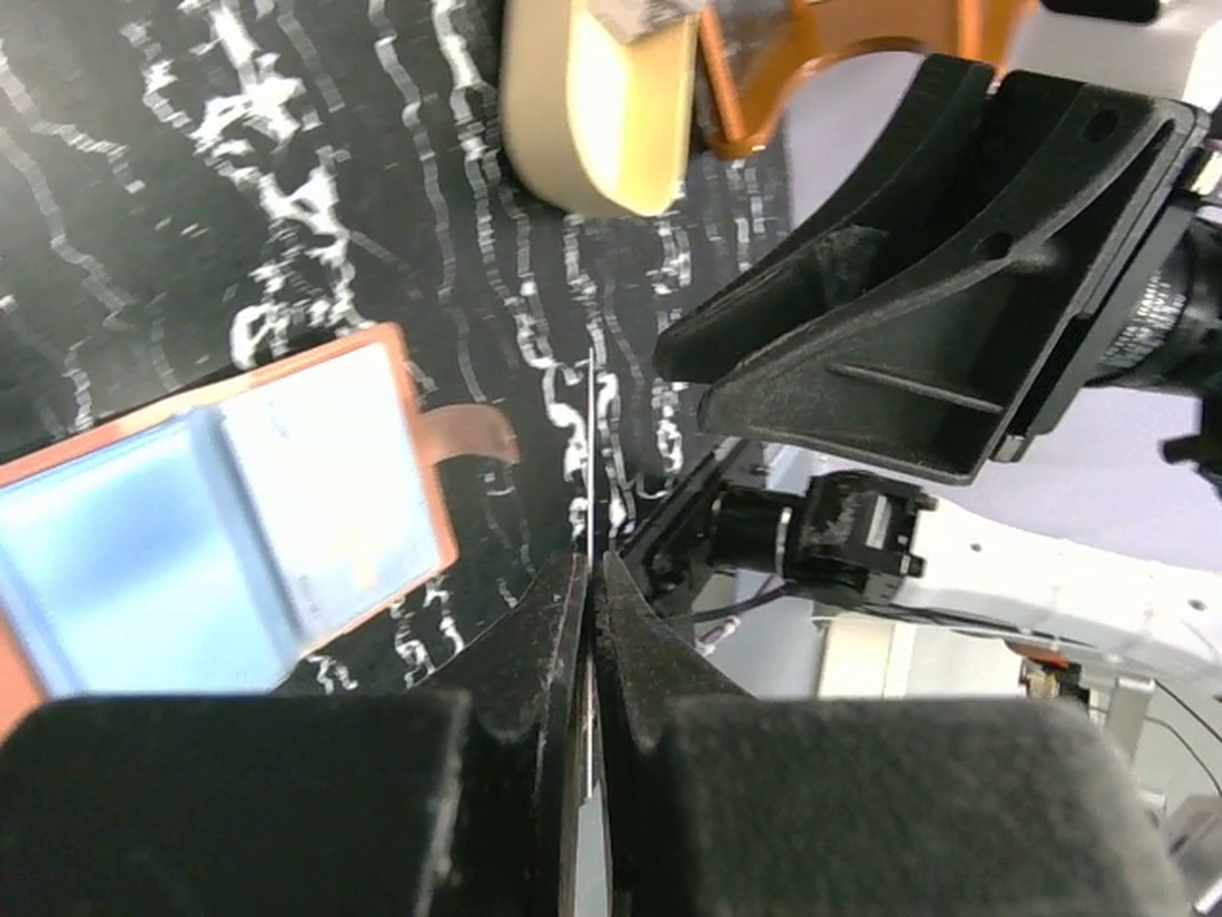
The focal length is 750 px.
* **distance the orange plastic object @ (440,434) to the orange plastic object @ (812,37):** 428 millimetres
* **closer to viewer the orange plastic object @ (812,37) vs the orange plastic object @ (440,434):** The orange plastic object @ (440,434)
